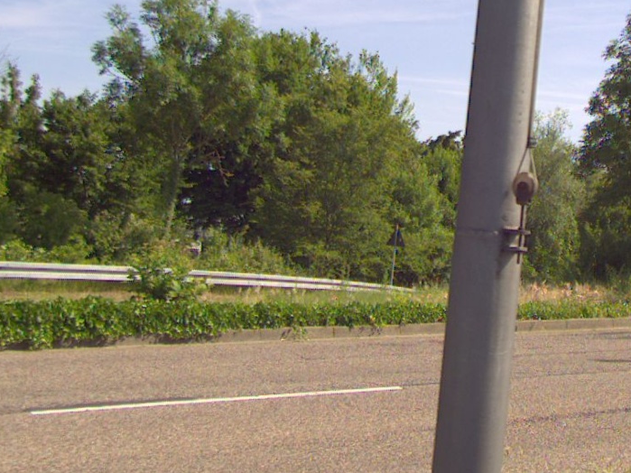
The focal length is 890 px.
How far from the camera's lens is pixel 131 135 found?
28309 mm

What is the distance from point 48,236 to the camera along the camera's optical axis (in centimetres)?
2165

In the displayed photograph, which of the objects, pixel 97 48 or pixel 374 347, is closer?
pixel 374 347

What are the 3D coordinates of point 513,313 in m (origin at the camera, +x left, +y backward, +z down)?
(-2.96, -13.04, 1.10)

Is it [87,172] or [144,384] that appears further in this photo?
[87,172]

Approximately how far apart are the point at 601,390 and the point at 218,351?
418 centimetres

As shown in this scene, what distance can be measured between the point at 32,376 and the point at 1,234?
13.8 meters

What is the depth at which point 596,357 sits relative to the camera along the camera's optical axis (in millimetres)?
9863

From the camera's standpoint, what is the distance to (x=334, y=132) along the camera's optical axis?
31.3 metres

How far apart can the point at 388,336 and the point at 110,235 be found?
39.9 feet

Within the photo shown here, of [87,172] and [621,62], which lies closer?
[621,62]

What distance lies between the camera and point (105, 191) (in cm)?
2781

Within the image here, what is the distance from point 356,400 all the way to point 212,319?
406 cm

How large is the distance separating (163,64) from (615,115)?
37.5 ft

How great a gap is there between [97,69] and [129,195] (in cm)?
572

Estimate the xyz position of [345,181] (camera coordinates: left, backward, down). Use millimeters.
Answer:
(-1136, -32359, -1897)

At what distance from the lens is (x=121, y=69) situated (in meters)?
21.6

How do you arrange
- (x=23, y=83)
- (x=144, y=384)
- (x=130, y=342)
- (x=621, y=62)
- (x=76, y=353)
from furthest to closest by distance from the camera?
(x=23, y=83) → (x=621, y=62) → (x=130, y=342) → (x=76, y=353) → (x=144, y=384)

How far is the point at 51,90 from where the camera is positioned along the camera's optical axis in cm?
2771

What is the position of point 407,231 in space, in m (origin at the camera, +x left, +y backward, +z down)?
(-4.25, -40.57, -0.23)

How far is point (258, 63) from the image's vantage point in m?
22.8

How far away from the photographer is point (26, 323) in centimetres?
985

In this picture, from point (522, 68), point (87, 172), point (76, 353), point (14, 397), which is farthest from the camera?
point (87, 172)
